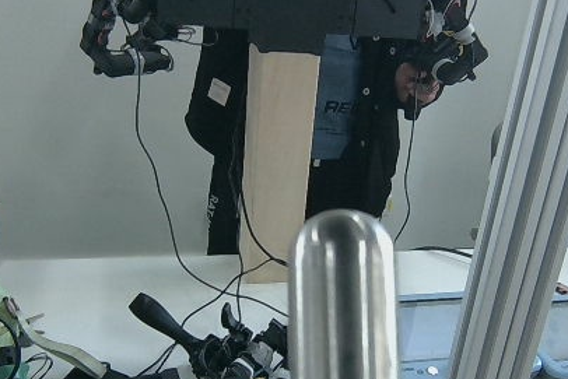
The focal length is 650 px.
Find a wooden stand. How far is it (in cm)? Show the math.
Location: (283, 79)
Opposite edges: (273, 255), (284, 52)
Size in the image = sqrt((284 - 273)^2 + (255 - 52)^2) = 203 px
Physical size: about 34.0 cm
Distance from the camera = focal length * physical size / size in the image = 650 * 34.0 / 203 = 108.9 cm
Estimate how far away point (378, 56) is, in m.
1.312
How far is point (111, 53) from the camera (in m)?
1.184
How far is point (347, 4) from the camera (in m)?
0.986
